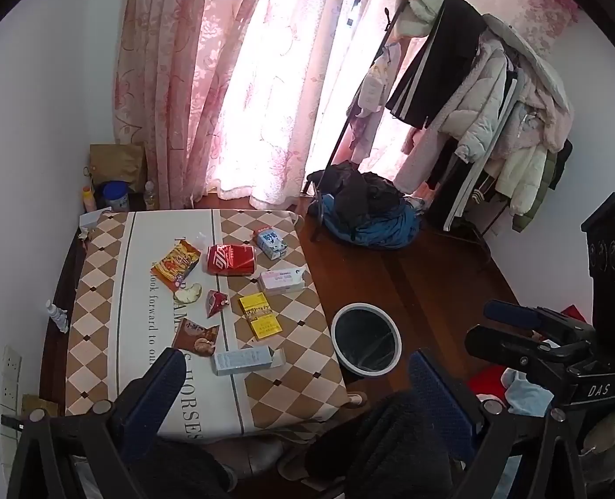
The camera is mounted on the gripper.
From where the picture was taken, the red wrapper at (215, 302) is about 51 cm away.
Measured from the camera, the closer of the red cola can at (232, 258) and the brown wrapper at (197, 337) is the brown wrapper.
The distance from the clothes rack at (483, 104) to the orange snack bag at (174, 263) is 127 cm.
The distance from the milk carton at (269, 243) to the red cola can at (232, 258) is 12 cm.
